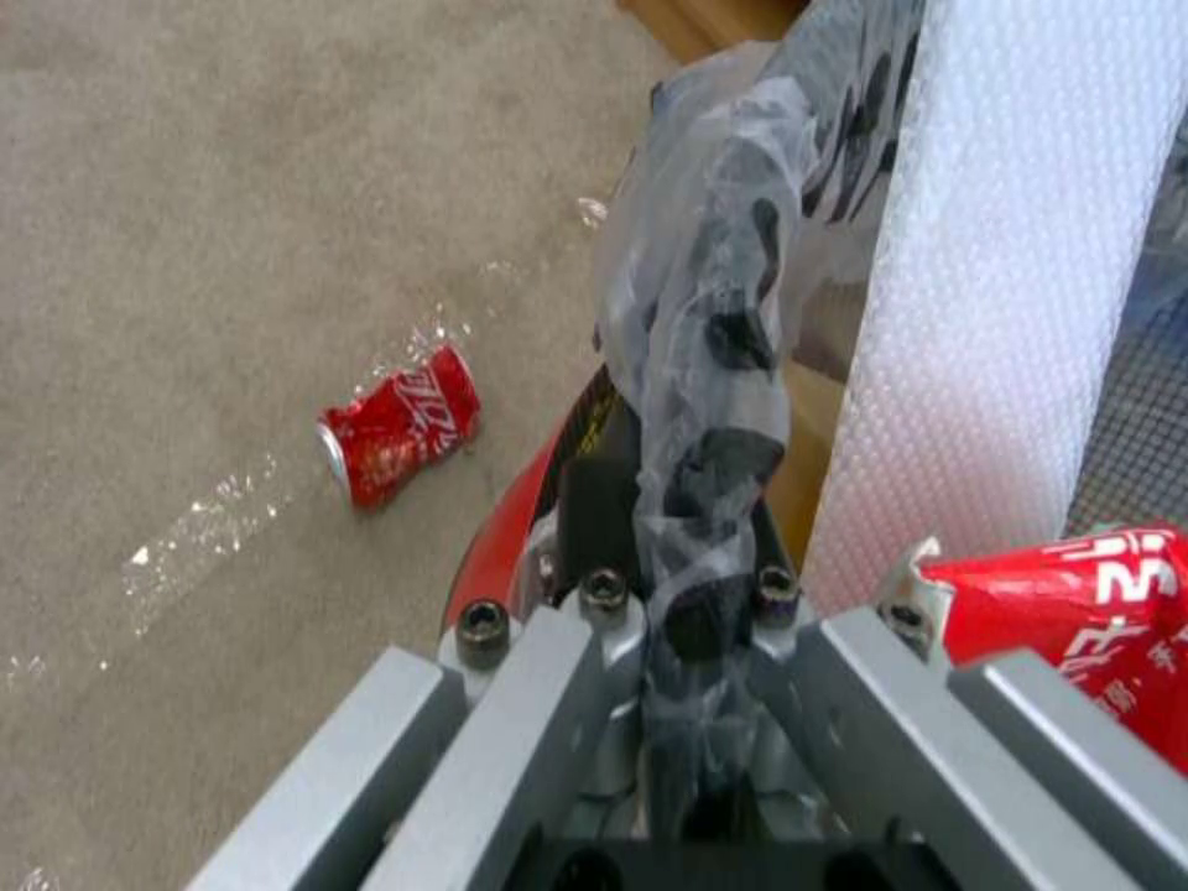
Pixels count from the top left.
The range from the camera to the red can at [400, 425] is 0.484 m.
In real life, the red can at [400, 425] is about 0.119 m long.
